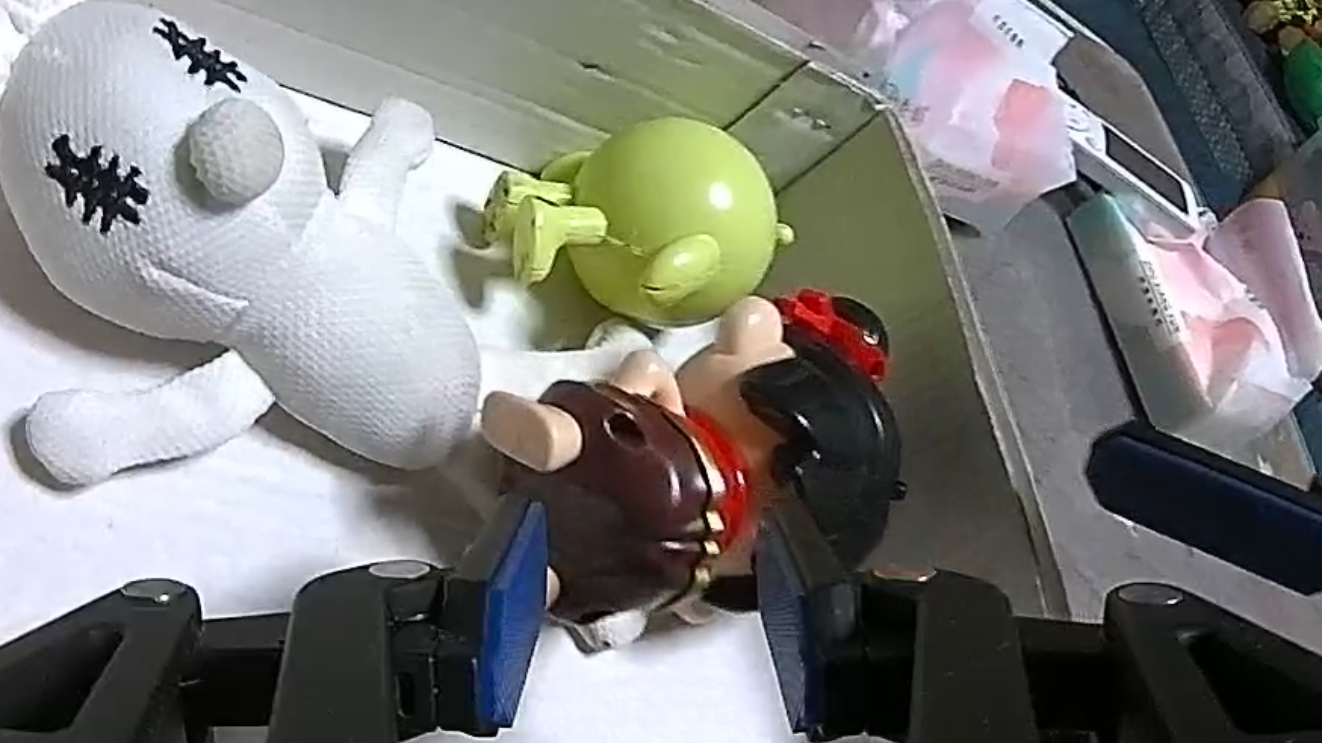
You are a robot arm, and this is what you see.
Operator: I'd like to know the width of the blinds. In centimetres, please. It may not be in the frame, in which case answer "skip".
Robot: skip
